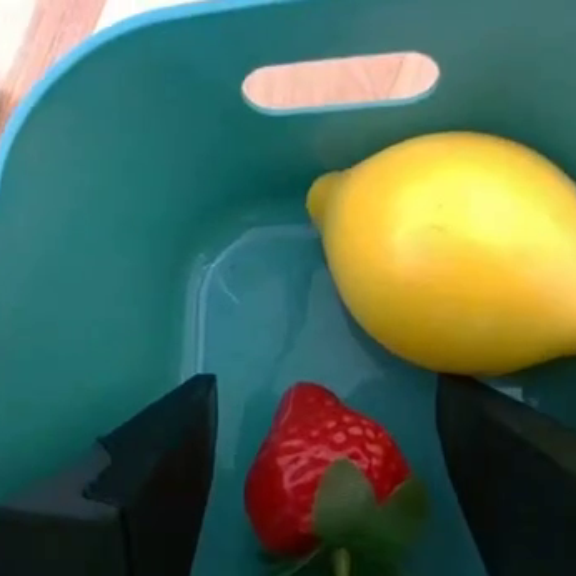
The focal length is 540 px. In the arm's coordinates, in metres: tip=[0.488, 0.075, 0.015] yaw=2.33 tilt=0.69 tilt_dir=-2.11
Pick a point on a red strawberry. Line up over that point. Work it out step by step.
Red strawberry: pixel (312, 466)
Spot straight below the gripper: (326, 394)
Gap right in the picture ~ -0.001 m
Gap up in the picture ~ -0.014 m
Picture right, in the arm's axes = (cos(yaw), sin(yaw)) = (cos(2.33), sin(2.33)) = (-0.688, 0.725)
Picture up, in the arm's axes = (-sin(yaw), cos(yaw)) = (-0.725, -0.688)
Move = gap right * picture right + gap up * picture up = -0.001 * (-0.688, 0.725) + (-0.014) * (-0.725, -0.688) = (0.011, 0.009) m
New position = tip + move = (0.488, 0.075) + (0.011, 0.009) = (0.499, 0.084) m
Length of the move = sqrt(0.011**2 + 0.009**2) = 0.014 m
Lined up to begin with (within 0.02 m)? 0.014 < 0.02, so yes
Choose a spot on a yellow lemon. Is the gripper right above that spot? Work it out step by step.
Yellow lemon: pixel (470, 250)
Spot straight below the gripper: (326, 394)
Gap right in the picture ~ 0.026 m
Gap up in the picture ~ 0.019 m
Picture right, in the arm's axes = (cos(yaw), sin(yaw)) = (cos(2.33), sin(2.33)) = (-0.688, 0.725)
Picture up, in the arm's axes = (-sin(yaw), cos(yaw)) = (-0.725, -0.688)
Move = gap right * picture right + gap up * picture up = 0.026 * (-0.688, 0.725) + 0.019 * (-0.725, -0.688) = (-0.032, 0.006) m
New position = tip + move = (0.488, 0.075) + (-0.032, 0.006) = (0.456, 0.081) m
Length of the move = sqrt((-0.032)**2 + 0.006**2) = 0.033 m
Lined up (within 0.02 m)? 0.033 >= 0.02, so no
